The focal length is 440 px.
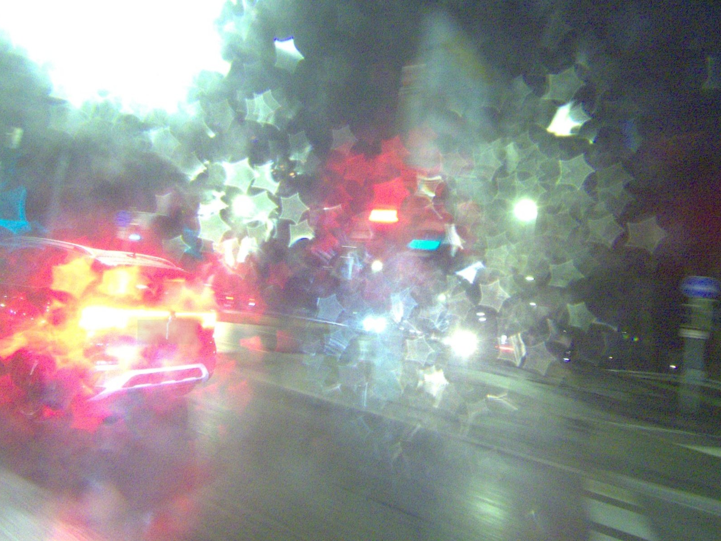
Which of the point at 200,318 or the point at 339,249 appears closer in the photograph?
the point at 200,318

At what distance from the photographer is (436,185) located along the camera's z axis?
280 inches

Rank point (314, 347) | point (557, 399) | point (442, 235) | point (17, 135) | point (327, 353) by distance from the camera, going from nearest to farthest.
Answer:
point (442, 235) → point (557, 399) → point (327, 353) → point (314, 347) → point (17, 135)

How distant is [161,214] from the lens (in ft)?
54.2

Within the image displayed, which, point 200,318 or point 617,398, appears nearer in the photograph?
point 200,318

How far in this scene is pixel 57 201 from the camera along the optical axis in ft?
42.6

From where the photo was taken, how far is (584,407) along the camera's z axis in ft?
32.0

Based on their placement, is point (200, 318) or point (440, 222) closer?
point (200, 318)

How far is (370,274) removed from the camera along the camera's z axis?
1123cm

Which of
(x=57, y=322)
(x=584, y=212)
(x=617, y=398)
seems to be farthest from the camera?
(x=584, y=212)

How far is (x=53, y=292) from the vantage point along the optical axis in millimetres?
3846

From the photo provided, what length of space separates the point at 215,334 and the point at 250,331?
10.6m

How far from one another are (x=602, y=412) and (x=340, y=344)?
8.81 m

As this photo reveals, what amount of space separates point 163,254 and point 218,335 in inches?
39.8

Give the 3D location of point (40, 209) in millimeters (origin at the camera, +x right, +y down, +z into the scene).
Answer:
(-9317, -1717, 12782)

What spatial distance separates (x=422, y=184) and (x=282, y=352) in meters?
5.81

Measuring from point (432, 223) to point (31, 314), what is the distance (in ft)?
18.5

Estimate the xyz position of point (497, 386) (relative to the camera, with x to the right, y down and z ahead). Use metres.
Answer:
(3.41, 2.79, 11.12)

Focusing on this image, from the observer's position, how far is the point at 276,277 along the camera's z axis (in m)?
75.3

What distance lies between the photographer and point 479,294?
7.79 m

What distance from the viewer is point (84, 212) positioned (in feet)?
49.9

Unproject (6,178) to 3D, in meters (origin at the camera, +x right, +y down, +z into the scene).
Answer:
(-18.85, -4.72, 23.36)

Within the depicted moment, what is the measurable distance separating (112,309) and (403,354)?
39.6ft
